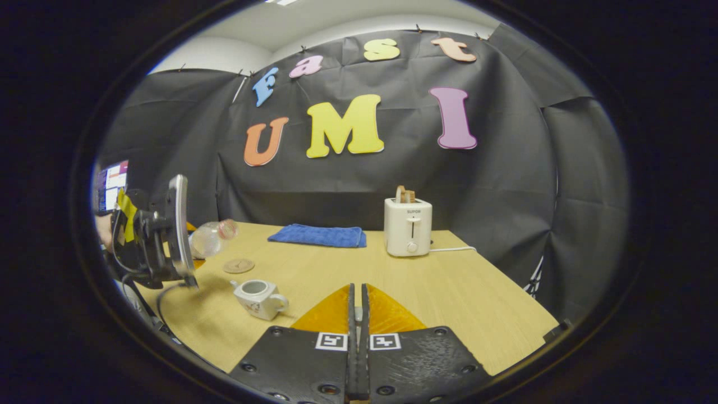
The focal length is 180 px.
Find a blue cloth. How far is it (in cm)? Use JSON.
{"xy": [295, 233], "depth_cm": 69.4}
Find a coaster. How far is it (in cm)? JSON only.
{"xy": [238, 265], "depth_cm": 41.8}
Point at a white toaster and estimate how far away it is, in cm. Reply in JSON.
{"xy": [407, 215], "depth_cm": 48.2}
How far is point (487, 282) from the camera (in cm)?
31.2
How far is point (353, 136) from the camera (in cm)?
72.1
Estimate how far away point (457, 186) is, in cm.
64.0
